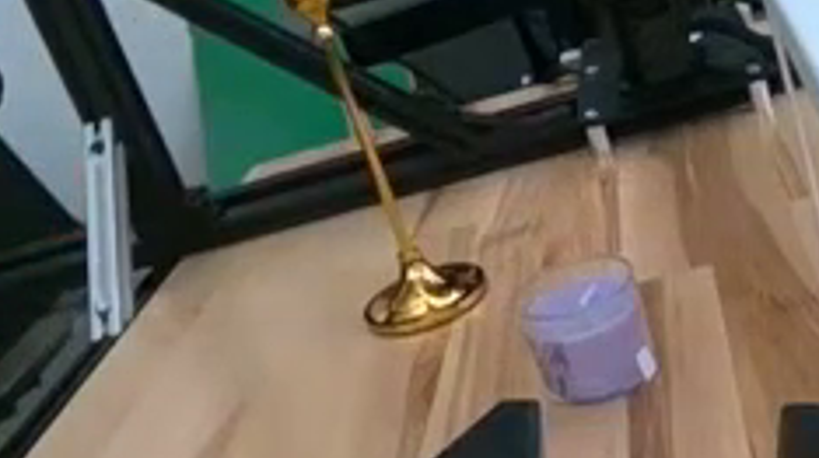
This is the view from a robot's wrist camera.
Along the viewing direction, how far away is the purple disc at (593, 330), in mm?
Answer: Estimated at 453 millimetres.
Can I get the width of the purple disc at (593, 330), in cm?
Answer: 4.8 centimetres wide.
